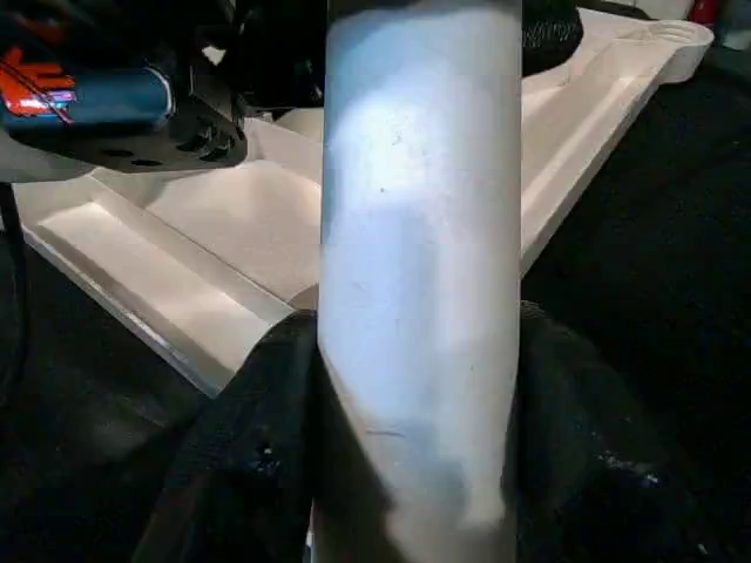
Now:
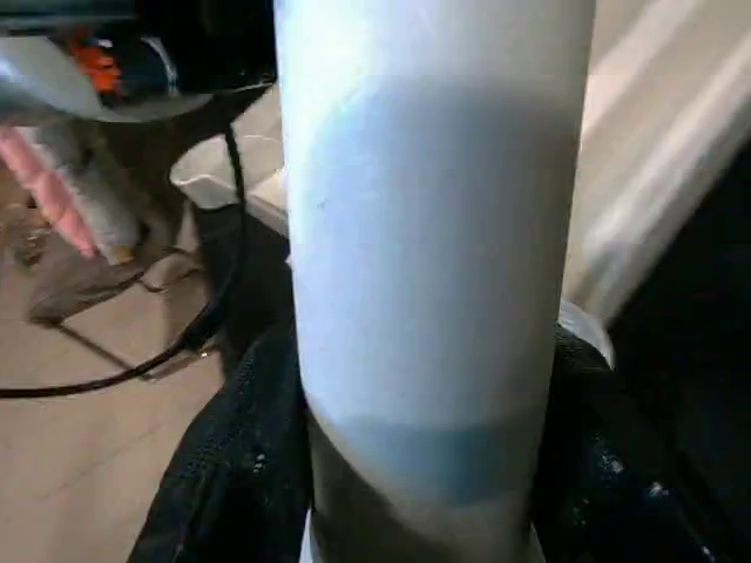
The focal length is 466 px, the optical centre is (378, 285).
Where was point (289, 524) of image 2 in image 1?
on the gripper
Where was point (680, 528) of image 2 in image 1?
on the gripper
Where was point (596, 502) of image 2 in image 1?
on the gripper
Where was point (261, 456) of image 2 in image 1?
on the gripper
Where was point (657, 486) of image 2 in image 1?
on the gripper
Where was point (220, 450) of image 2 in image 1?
on the gripper
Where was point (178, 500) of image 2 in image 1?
on the gripper
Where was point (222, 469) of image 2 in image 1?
on the gripper
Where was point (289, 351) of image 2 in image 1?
on the gripper
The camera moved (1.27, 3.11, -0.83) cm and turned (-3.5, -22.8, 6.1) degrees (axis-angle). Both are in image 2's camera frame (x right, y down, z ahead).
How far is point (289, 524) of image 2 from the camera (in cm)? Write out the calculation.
Match in image 1: it moves with the camera, so can't triangulate
Depth by eye ~ 7.1 cm
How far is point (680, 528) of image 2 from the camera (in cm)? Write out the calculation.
Match in image 1: it moves with the camera, so can't triangulate
Depth by eye ~ 5.4 cm
